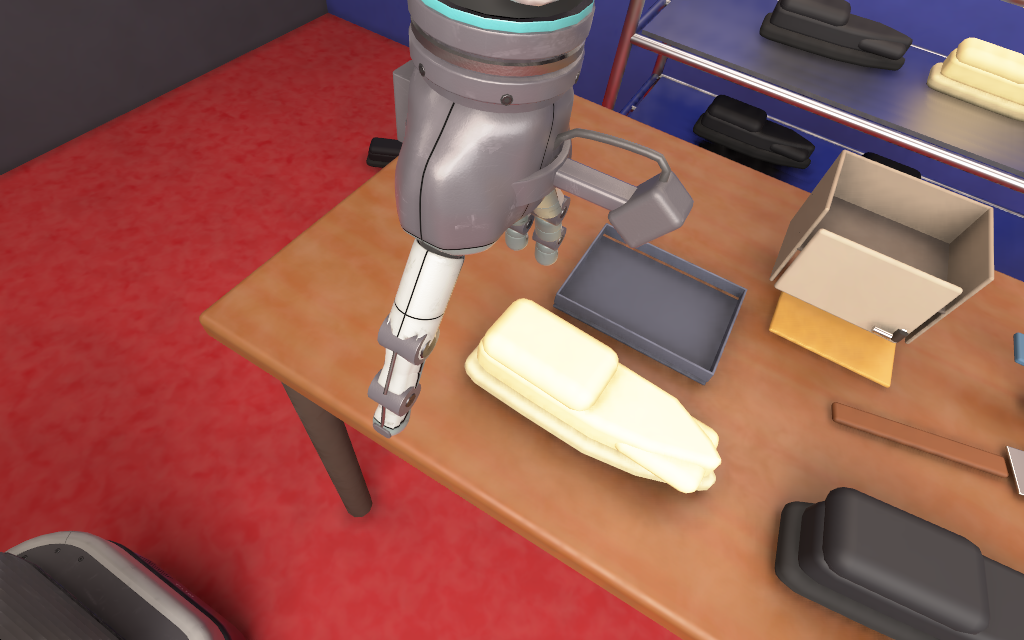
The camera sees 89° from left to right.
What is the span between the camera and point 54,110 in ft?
5.844

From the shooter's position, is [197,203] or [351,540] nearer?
[351,540]

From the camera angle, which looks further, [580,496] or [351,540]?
[351,540]

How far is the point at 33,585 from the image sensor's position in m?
0.796

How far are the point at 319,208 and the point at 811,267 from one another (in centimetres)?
160.8

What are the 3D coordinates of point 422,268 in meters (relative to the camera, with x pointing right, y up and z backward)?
(-0.036, 0.021, -0.212)

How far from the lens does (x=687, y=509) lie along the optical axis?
1.684 ft

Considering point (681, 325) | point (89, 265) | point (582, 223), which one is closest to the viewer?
point (681, 325)

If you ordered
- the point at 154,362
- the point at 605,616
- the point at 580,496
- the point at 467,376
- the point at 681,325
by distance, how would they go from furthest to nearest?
the point at 154,362 > the point at 605,616 > the point at 681,325 > the point at 467,376 > the point at 580,496

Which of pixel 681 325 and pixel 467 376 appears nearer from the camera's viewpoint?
pixel 467 376

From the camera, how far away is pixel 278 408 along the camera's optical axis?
1.367 m

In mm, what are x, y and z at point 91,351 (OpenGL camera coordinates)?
(-1133, -85, -1403)

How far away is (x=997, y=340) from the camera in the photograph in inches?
27.24

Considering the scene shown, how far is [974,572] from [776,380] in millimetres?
241

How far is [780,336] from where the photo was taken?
655mm

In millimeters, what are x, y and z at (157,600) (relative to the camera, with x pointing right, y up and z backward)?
(-599, -474, -880)

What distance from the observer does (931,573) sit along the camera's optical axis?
42.3 cm

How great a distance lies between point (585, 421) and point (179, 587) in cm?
98.8

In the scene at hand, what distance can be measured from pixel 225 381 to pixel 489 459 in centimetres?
114.8

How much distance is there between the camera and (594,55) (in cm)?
205.8

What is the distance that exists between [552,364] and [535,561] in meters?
0.887

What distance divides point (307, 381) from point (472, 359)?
0.175 m

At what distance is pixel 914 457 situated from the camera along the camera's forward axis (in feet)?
1.887
